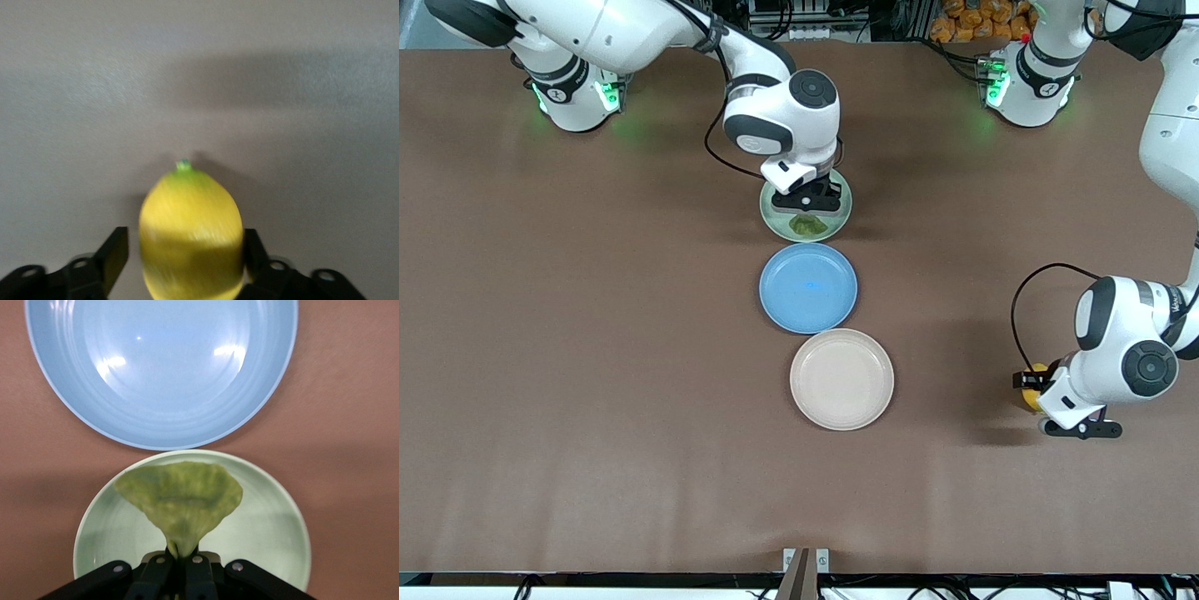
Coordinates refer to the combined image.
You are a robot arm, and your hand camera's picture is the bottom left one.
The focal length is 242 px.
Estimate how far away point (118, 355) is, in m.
0.196
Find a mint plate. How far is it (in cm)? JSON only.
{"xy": [269, 531], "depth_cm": 21.5}
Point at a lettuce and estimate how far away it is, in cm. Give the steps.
Position in the image: (181, 500)
Edge pixels: (158, 464), (214, 529)
Size in the image = √((214 − 158)² + (529 − 464)²) = 86 px
Physical size ≈ 5.5 cm
Distance = focal length × physical size / size in the image = 242 × 5.5 / 86 = 15.5 cm
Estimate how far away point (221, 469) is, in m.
0.163
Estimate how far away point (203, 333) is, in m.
0.196
